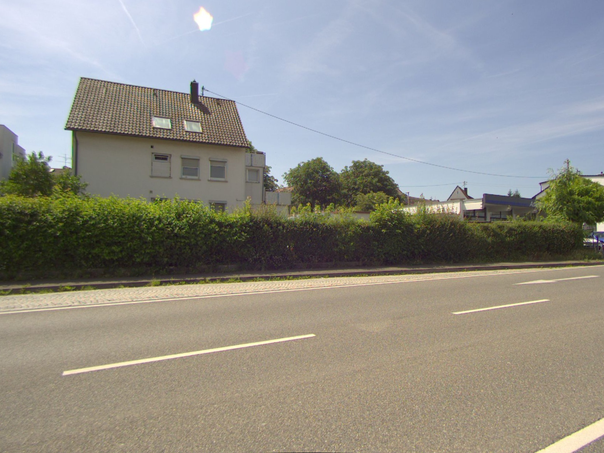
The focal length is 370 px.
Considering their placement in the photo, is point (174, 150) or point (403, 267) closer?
point (403, 267)

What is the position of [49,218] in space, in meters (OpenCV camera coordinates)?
(-7.38, -0.23, 11.05)

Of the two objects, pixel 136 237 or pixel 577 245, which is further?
pixel 577 245

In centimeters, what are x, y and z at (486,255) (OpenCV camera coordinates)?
(856, 127, 1704)

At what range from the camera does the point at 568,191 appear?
21.0 meters

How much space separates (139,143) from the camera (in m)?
24.3

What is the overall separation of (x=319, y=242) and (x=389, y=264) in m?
2.79

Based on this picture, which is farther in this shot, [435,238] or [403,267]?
[435,238]

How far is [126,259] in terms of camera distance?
11.9 meters

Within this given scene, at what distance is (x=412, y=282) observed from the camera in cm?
1038

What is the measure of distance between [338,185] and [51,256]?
161ft

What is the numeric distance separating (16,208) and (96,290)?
3.78m

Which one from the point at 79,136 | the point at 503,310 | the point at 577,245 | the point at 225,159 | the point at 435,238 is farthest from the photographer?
the point at 225,159

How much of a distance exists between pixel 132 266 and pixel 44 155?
11349 mm

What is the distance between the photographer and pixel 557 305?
721cm

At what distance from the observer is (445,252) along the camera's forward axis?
52.9ft

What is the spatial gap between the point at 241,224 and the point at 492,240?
38.4ft

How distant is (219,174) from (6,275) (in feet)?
54.5

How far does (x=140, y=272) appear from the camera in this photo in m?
11.8

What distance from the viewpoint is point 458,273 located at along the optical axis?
1246 cm

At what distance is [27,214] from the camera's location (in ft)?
35.9

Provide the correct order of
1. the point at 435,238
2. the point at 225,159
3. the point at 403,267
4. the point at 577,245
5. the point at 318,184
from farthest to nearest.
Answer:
the point at 318,184
the point at 225,159
the point at 577,245
the point at 435,238
the point at 403,267

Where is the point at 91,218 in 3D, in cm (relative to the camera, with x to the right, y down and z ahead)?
(-630, -24, 1132)
